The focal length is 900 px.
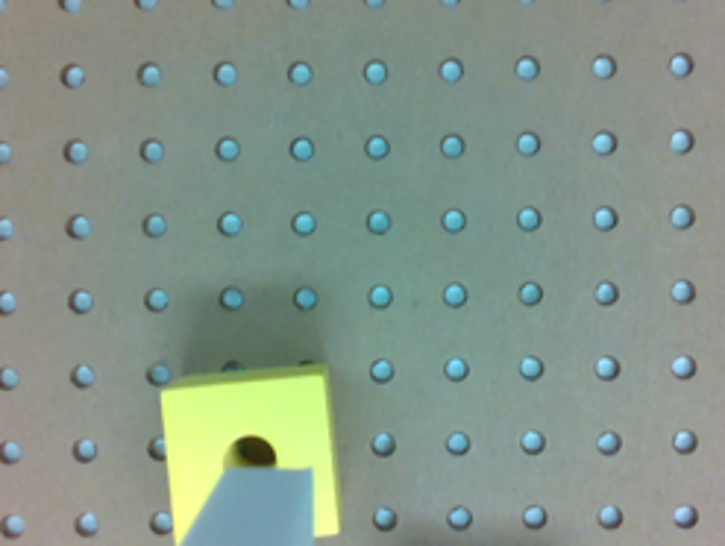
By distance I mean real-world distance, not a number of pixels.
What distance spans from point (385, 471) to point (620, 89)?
0.150 m

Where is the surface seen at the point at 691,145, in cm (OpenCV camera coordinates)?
(11.0, -4.3, 30.2)

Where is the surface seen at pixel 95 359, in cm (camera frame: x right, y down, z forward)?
(-9.0, 2.9, 30.5)

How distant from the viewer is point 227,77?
303 mm

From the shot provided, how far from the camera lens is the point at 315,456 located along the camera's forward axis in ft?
0.903

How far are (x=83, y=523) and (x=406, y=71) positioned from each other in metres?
0.187

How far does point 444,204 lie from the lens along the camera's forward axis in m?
0.302

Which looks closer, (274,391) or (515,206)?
(274,391)

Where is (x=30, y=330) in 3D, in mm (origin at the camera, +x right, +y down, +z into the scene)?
(-112, 19, 305)

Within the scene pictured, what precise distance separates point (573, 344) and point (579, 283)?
21mm

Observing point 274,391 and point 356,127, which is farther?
point 356,127

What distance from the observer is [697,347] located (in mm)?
305

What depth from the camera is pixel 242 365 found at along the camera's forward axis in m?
0.305

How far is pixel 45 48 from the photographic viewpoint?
0.301 meters

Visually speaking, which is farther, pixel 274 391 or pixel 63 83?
pixel 63 83

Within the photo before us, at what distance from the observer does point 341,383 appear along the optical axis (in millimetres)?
305

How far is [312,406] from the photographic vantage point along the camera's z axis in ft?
0.900

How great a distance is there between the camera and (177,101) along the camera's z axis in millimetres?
301

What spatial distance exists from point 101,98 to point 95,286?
6.3 cm

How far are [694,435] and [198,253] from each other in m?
0.178

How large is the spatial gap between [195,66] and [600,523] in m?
0.206
